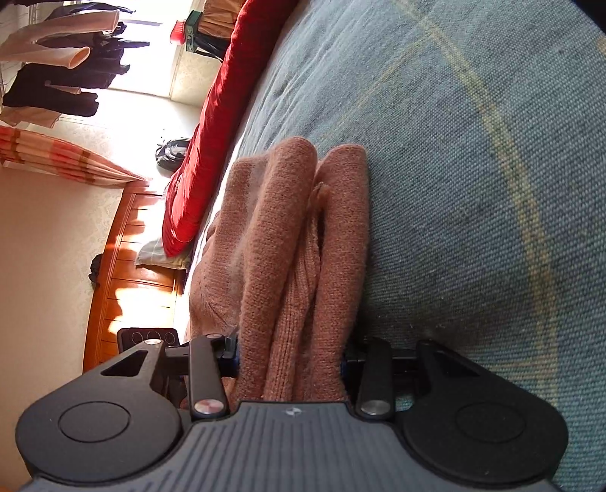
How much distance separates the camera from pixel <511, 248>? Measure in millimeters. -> 61
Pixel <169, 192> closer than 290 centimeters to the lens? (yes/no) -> yes
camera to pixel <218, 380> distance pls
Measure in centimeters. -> 7.3
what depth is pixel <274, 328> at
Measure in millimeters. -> 102
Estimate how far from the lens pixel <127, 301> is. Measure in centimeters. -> 142.5
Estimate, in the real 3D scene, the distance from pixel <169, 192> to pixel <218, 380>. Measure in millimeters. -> 1516
